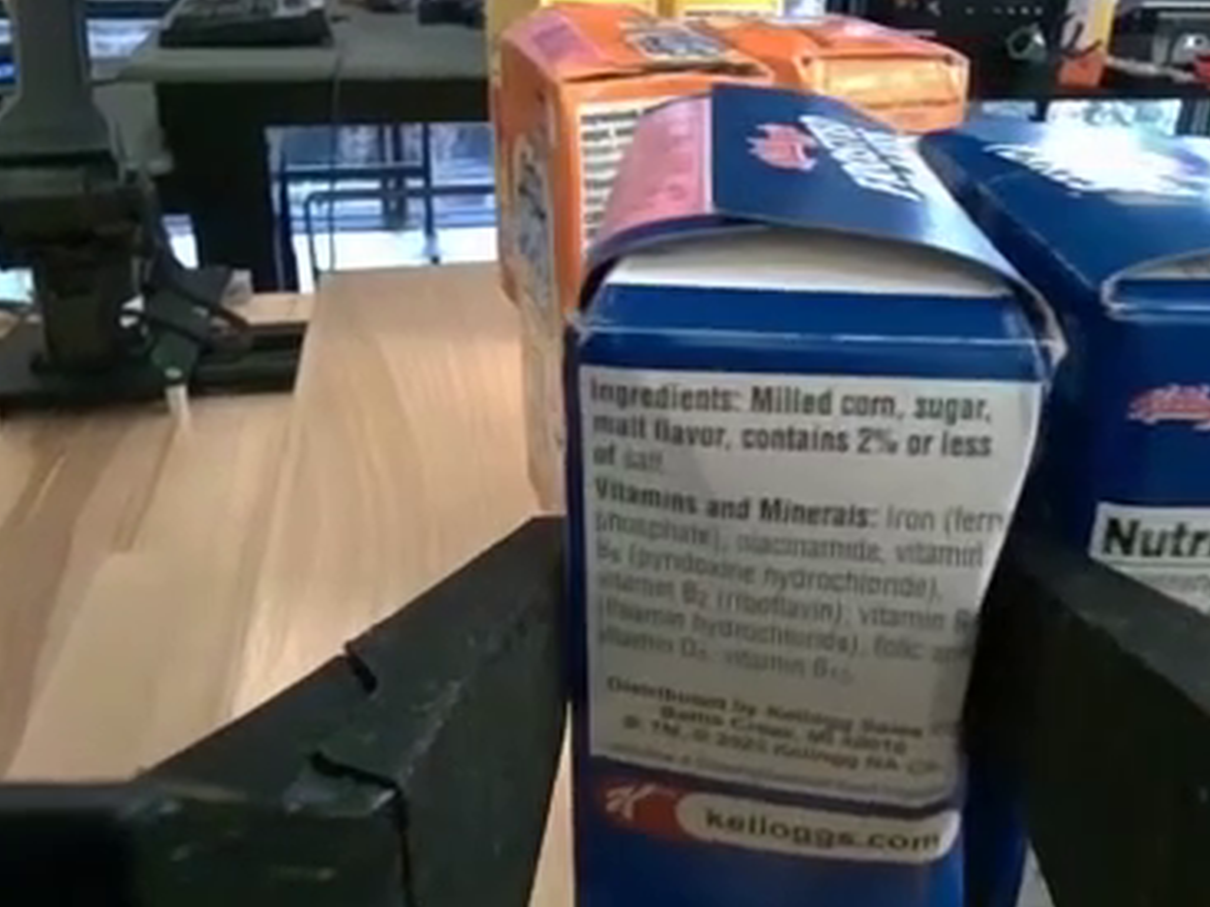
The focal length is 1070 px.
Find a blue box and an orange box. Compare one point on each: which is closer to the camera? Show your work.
Blue box: at (809, 351), depth: about 8.0 cm
Orange box: at (845, 57), depth: about 22.7 cm
Compare the depths: 8.0 < 22.7
Closer to the camera: blue box
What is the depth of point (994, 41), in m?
2.264
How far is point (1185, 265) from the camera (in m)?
0.095
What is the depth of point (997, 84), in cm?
229.7
